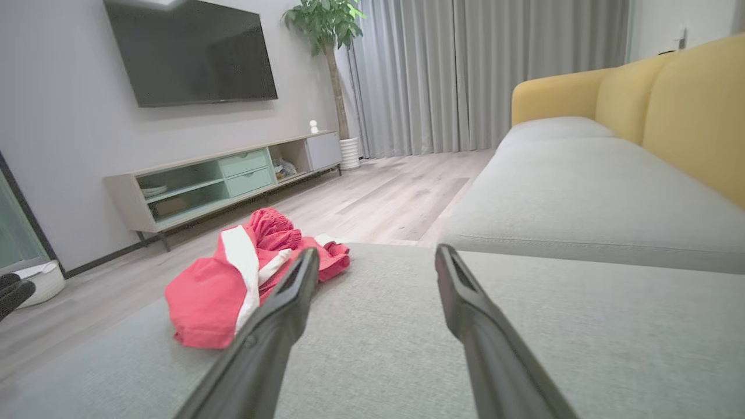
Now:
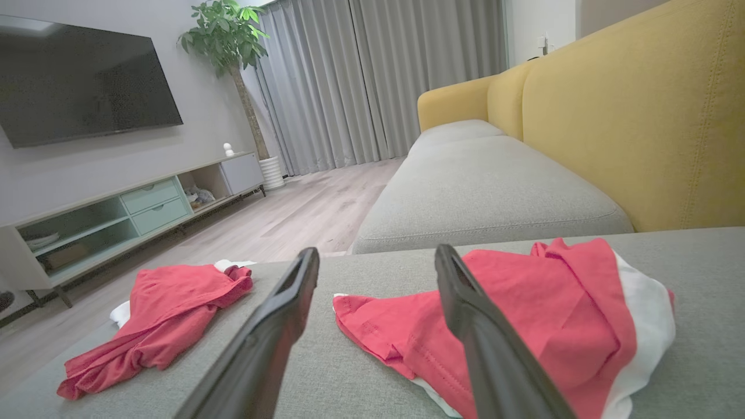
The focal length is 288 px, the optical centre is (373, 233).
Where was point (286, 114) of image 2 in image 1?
[371, 96]
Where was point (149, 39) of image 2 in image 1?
[257, 16]
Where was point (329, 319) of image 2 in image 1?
[438, 317]
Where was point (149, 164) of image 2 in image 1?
[245, 134]
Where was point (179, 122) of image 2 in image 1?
[274, 96]
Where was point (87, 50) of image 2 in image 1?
[205, 23]
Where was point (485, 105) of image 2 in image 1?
[594, 101]
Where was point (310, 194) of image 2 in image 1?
[384, 178]
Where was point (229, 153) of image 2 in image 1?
[314, 131]
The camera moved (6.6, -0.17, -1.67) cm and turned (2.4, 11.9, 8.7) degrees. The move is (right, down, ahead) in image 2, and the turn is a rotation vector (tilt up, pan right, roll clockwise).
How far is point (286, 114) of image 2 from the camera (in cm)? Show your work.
Same point in image 1: (371, 96)
Lens distortion: small
Corrected for the turn = (371, 96) rotated by (-2.4, -11.9, -8.7) degrees = (291, 113)
Parallax in x = 291 - 286 = 5 px, too small to triangulate
Depth by eye ≈ 384.4 cm
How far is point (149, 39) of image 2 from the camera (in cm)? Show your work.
Same point in image 1: (257, 16)
Lens distortion: too large to triangulate
Depth by eye ≈ 227.7 cm
